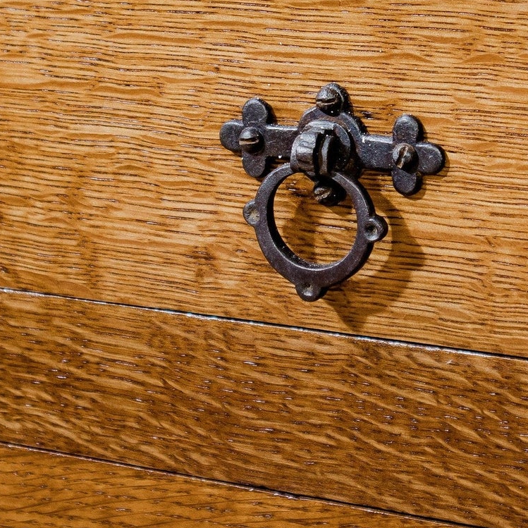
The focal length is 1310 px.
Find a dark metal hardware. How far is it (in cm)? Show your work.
Location: (328, 172)
Edges: (242, 211), (424, 137)
Apparent size = sqrt((424 - 242)^2 + (211 - 137)^2) = 196 px
Real size: about 6.3 cm
Depth = focal length * real size / apparent size = 1310 * 6.3 / 196 = 42.1 cm
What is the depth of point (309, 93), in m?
0.434
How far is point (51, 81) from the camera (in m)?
0.456
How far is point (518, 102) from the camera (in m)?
0.415
